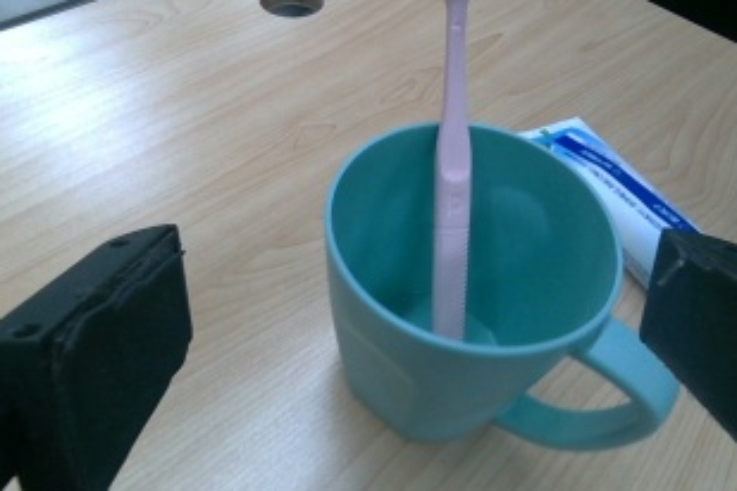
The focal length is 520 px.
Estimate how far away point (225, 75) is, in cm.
33.9
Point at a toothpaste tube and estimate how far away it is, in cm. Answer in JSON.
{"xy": [642, 213], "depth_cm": 26.1}
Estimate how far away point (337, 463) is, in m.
0.205
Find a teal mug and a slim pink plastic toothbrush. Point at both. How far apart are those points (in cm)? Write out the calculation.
Teal mug: pixel (442, 384), depth ≈ 15.0 cm
Slim pink plastic toothbrush: pixel (451, 210), depth ≈ 17.6 cm
Offset in the image plane ≈ 5.3 cm
Depth offset = 17.6 − 15.0 = 2.6 cm
Distance = √(offset in the image plane² + depth offset²) = √(5.3² + 2.6²) = 5.9 cm
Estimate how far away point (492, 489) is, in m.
0.204
